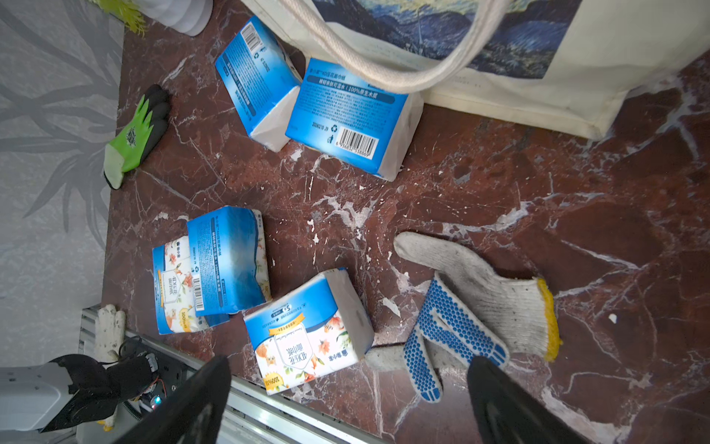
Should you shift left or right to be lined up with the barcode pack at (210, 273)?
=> Left
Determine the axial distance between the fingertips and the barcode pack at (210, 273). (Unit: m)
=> About 0.209 metres
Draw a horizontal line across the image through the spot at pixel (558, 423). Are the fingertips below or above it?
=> Above
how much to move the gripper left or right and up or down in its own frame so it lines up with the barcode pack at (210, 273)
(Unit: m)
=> 0.186 metres to the left and 0.119 metres down
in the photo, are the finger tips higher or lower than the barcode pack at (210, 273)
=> Lower
